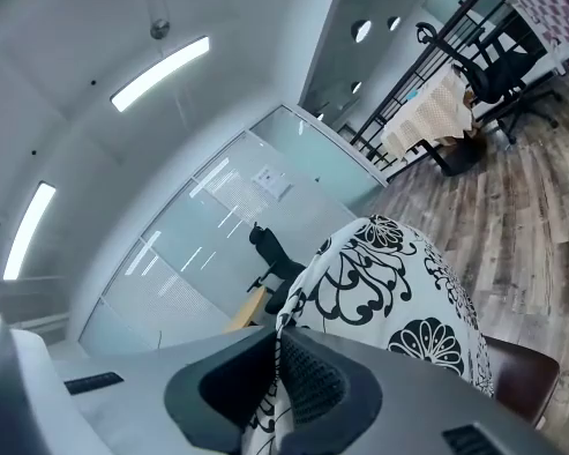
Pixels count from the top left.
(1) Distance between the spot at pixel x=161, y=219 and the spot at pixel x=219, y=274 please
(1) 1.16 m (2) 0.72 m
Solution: 1
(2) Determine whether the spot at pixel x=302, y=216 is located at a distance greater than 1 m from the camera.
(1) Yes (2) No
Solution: 1
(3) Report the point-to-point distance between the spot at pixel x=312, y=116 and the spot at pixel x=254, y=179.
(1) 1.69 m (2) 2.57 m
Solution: 1
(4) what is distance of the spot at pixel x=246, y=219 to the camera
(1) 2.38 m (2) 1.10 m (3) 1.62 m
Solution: 1
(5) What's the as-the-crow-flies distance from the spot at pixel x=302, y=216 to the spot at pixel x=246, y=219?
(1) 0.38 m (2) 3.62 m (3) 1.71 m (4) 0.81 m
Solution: 4
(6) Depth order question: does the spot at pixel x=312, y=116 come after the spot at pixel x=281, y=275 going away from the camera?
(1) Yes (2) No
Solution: 1
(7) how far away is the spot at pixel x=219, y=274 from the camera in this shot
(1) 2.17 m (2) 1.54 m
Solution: 1
